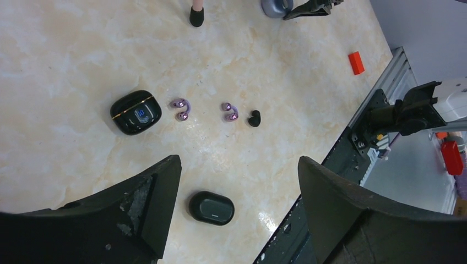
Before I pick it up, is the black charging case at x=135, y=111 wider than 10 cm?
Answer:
no
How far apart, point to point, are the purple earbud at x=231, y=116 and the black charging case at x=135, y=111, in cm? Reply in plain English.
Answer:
Best guess: 13.5 cm.
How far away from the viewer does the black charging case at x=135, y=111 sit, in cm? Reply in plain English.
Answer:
26.8 cm from the camera.
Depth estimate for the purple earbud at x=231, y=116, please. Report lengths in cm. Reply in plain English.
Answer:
That's 35.2 cm.
